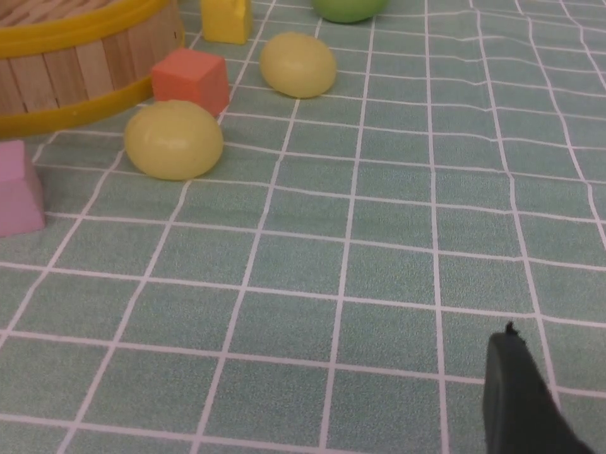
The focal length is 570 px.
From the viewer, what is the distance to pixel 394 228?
1.011ft

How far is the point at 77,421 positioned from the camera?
0.233 metres

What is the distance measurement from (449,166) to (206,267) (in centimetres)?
16.2

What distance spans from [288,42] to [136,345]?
0.247m

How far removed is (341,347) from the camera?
9.89 inches

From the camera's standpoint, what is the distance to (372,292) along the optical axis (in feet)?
0.898

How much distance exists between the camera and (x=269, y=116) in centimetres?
40.3

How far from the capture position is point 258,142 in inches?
14.89

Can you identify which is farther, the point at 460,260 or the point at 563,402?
the point at 460,260

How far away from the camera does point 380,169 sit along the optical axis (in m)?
0.351

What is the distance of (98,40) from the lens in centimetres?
37.5

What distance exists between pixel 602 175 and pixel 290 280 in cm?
21.1

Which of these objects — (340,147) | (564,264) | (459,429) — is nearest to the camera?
(459,429)

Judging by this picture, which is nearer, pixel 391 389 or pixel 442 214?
pixel 391 389

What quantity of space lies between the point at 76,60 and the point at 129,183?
8.9cm

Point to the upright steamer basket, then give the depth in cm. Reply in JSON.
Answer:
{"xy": [44, 75], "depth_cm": 36.5}

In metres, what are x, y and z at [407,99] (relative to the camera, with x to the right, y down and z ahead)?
(0.076, -0.092, 0.412)

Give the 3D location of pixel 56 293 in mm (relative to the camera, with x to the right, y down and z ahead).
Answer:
(-118, 32, 285)
